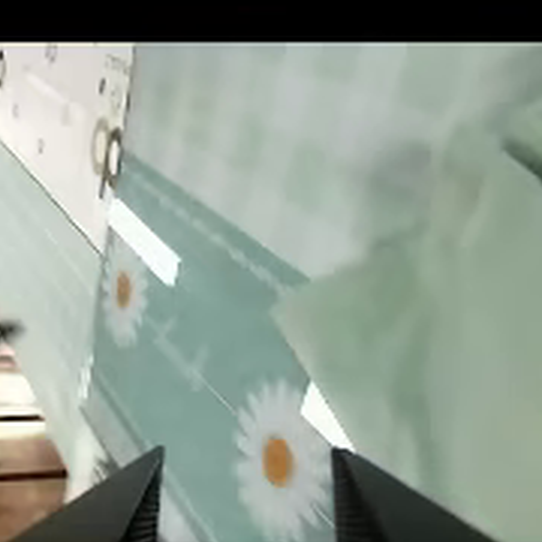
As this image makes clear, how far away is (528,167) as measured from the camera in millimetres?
308

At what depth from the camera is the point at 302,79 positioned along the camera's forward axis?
44.1 centimetres

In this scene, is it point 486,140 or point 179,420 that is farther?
point 179,420

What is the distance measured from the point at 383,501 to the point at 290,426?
1.037 ft

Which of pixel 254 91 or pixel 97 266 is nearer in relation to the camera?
pixel 254 91

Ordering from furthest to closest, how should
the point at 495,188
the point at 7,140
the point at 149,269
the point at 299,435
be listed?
1. the point at 7,140
2. the point at 149,269
3. the point at 299,435
4. the point at 495,188

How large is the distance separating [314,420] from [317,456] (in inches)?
0.93

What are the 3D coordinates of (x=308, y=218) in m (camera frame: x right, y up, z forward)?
(0.024, 0.033, 0.440)

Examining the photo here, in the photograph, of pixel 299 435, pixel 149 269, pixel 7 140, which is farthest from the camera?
pixel 7 140

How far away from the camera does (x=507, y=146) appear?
316mm

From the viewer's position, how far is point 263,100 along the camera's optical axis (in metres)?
0.48

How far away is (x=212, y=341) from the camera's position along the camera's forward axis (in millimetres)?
551

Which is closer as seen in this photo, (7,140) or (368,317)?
(368,317)

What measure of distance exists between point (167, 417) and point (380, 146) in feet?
1.16

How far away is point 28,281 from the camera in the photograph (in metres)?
1.02

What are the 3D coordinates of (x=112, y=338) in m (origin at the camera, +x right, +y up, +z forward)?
(-0.171, -0.073, 0.738)

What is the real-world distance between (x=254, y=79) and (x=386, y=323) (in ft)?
0.68

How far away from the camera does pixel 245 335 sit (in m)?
0.51

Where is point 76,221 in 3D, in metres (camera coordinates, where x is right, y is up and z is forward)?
(-0.232, 0.059, 0.824)

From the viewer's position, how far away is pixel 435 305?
0.35m

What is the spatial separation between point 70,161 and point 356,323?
551 millimetres

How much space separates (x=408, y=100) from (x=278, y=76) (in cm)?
12.4

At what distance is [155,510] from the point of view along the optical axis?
175mm
